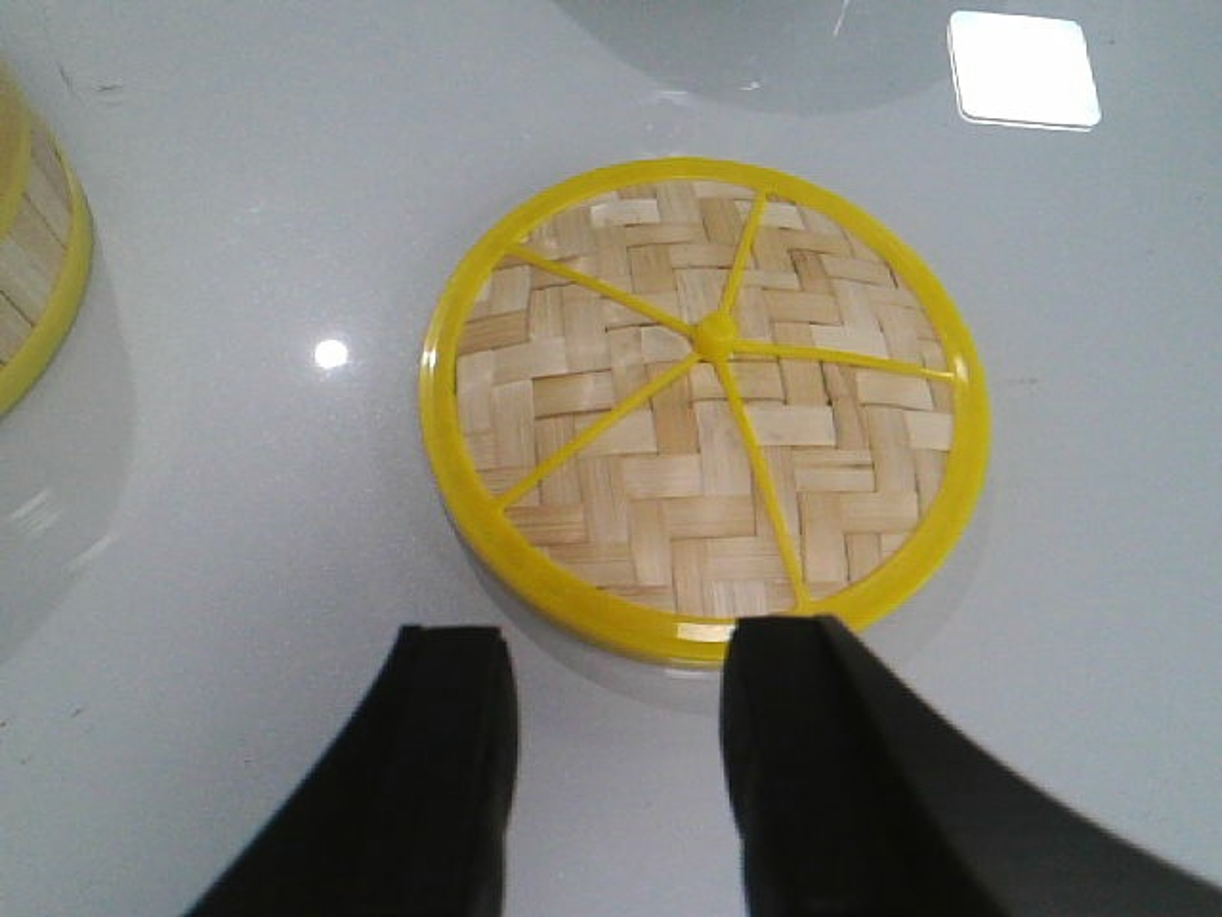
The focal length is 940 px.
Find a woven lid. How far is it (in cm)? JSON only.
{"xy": [707, 415], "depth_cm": 34.2}
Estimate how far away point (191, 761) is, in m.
0.31
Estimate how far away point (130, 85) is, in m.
0.44
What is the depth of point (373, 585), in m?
0.34
